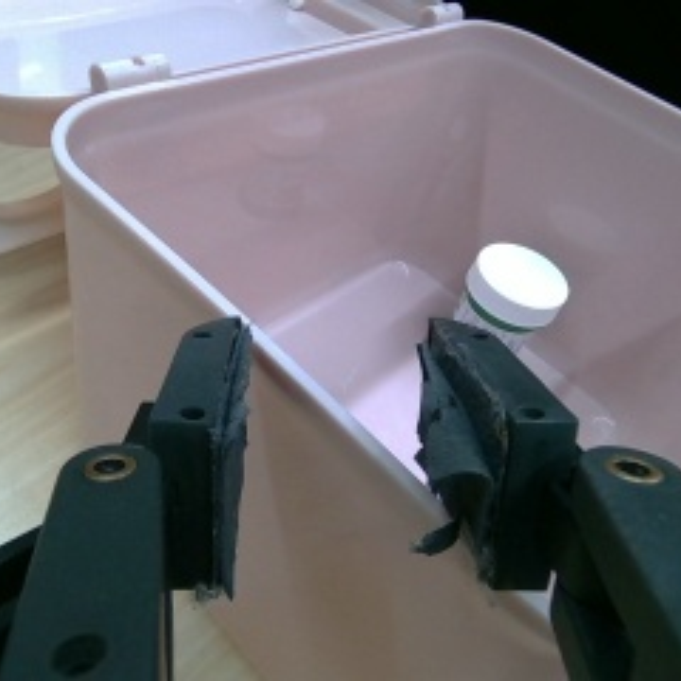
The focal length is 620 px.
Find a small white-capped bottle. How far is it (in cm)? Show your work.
Location: (515, 293)
Edges: (469, 271), (554, 316)
Apparent size = sqrt((554 - 469)^2 + (316 - 271)^2) = 96 px
True size: about 3.9 cm
Distance = focal length * true size / apparent size = 620 * 3.9 / 96 = 25.2 cm
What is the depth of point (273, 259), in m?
0.252
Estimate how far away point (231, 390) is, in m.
0.082
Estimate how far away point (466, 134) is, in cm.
28.1
